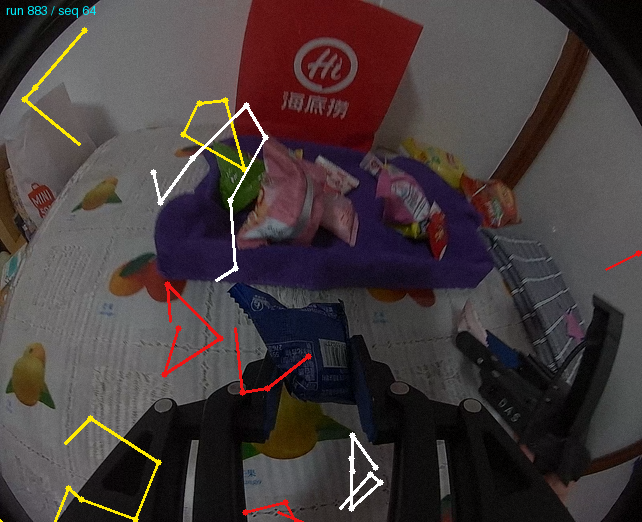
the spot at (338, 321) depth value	0.110 m.
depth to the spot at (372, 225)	0.283 m.
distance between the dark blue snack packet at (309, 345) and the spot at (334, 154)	0.310 m.
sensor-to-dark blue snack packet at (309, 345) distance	0.094 m.
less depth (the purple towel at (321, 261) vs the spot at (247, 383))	The spot at (247, 383).
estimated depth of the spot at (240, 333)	0.179 m.
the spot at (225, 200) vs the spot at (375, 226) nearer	The spot at (225, 200).
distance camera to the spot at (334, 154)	0.324 m.
